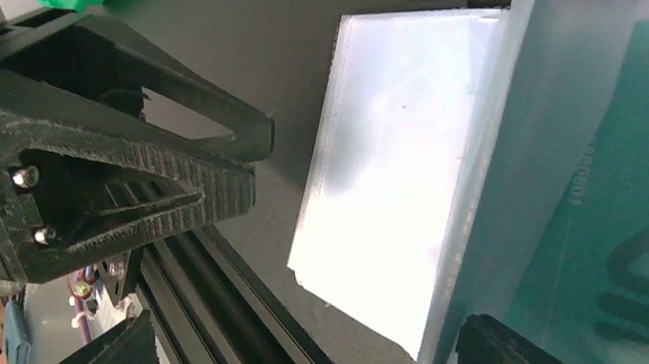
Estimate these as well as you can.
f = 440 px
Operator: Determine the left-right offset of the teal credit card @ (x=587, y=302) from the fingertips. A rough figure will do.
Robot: 6 centimetres right or so.
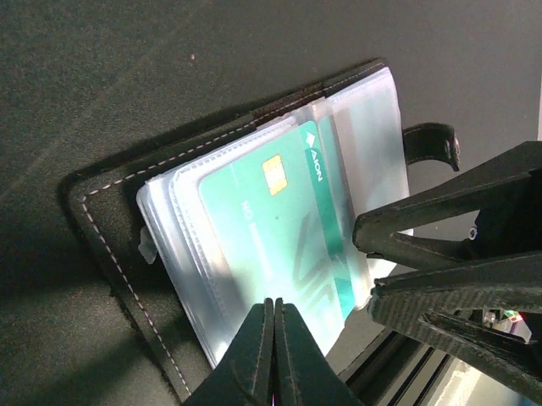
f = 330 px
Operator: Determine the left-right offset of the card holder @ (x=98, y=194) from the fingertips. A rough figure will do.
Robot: 4 centimetres left or so.
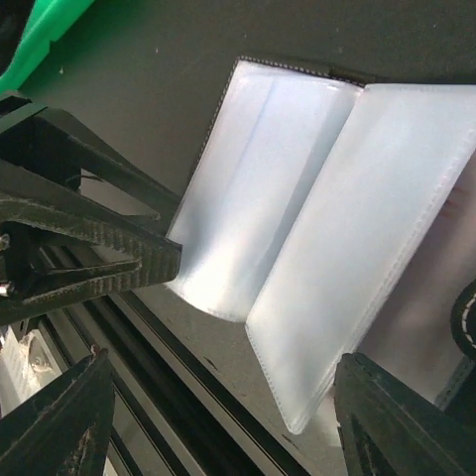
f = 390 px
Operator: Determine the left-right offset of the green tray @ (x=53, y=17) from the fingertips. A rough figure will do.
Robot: 13 centimetres left or so.
